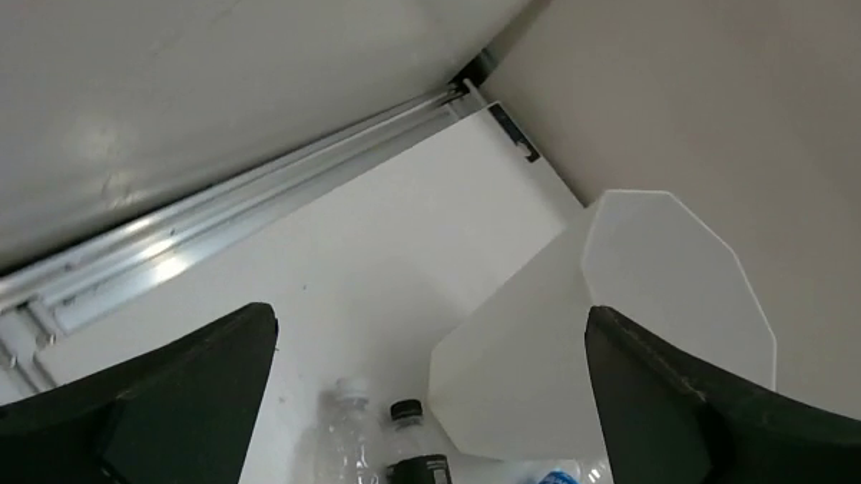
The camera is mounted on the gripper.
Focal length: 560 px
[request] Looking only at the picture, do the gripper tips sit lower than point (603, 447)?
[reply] No.
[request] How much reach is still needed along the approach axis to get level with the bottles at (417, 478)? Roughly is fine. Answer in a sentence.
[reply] Ignoring sideways offset, the bottles at (417, 478) are ahead of the fingertips along the approach axis by 0.08m.
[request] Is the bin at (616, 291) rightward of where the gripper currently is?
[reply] Yes.
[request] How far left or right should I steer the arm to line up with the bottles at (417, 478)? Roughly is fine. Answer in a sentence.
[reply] Measured sideways from the fingers, the position of the bottles at (417, 478) is 0.02m left.
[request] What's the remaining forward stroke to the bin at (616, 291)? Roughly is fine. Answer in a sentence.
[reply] The remaining forward travel before the fingers are even with the bin at (616, 291) is 0.23m.
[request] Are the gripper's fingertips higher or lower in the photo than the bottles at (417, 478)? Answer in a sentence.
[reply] The gripper's fingertips are higher in the photo.
